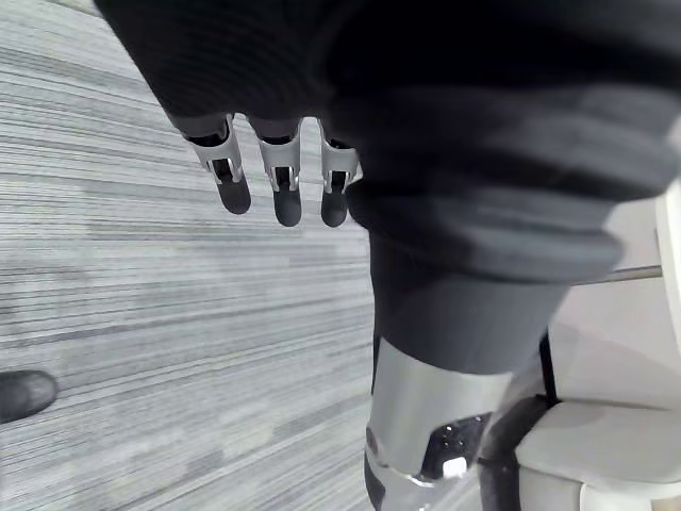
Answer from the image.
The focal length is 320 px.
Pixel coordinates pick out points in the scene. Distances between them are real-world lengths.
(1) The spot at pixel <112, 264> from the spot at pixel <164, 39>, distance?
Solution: Approx. 0.544 metres.
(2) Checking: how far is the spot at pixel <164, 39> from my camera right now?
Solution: Approx. 0.067 metres.
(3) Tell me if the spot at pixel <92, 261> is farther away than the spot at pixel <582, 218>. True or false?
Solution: True.
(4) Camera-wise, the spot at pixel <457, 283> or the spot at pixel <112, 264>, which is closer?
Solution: The spot at pixel <457, 283>.
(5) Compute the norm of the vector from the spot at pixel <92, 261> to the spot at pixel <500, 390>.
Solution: Approx. 0.585 metres.
